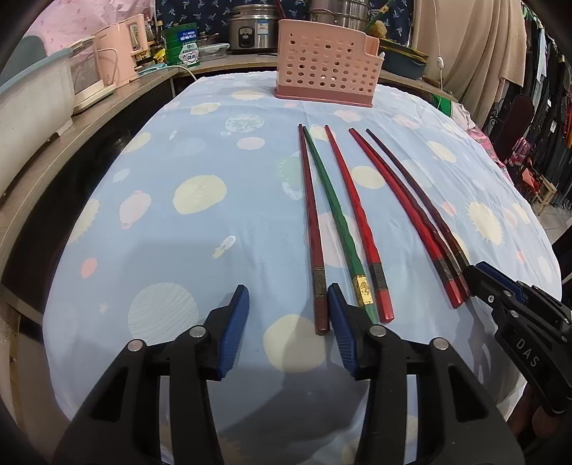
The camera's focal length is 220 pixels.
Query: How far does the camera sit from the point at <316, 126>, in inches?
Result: roughly 10.0 inches
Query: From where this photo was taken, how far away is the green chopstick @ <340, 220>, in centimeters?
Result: roughly 15.8 centimeters
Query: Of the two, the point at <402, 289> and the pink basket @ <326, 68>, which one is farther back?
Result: the pink basket @ <326, 68>
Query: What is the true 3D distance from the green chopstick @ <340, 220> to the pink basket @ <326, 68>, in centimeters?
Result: roughly 28.9 centimeters
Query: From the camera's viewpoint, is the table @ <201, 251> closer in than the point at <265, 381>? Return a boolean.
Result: false
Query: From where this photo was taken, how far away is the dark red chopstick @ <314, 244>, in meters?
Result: roughly 0.144 meters
